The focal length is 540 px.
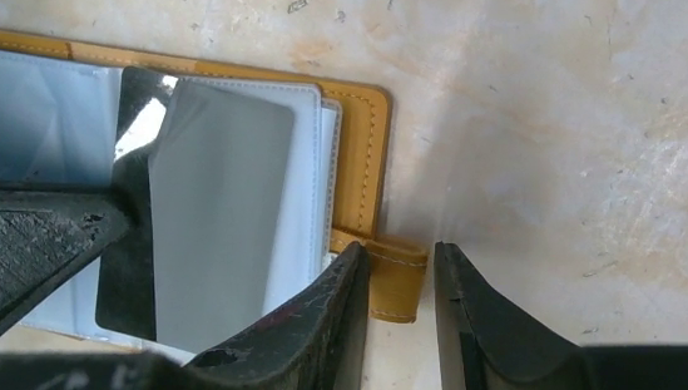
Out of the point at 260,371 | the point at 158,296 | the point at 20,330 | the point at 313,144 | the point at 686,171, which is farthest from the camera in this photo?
the point at 20,330

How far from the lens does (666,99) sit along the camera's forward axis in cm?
12.4

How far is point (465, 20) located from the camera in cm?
13.5

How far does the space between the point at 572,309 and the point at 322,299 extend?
83 mm

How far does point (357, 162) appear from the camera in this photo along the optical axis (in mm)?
154

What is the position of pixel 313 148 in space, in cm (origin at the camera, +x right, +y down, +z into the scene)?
(-0.8, -1.3, 15.6)

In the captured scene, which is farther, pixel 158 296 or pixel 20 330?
pixel 20 330

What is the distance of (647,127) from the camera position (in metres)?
0.127

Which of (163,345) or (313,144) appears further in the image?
(163,345)

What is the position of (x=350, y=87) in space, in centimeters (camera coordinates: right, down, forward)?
(0.2, -3.0, 15.0)

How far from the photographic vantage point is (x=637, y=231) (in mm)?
135

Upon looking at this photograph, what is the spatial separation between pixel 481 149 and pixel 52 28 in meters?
0.138

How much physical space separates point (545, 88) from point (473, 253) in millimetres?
50

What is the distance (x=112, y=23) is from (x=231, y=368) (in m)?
0.136

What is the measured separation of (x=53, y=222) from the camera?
16.8 cm

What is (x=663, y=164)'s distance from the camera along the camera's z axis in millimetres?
128

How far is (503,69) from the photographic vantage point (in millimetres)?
135

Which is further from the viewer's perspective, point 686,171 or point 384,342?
point 384,342

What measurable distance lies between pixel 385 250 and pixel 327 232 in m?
0.018

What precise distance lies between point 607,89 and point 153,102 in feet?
0.422

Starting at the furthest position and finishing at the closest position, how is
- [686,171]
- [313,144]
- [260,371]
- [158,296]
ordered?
[158,296], [313,144], [686,171], [260,371]

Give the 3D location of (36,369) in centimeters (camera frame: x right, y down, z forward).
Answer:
(-1.8, 1.1, 3.6)

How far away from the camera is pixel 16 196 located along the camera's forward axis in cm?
16.4
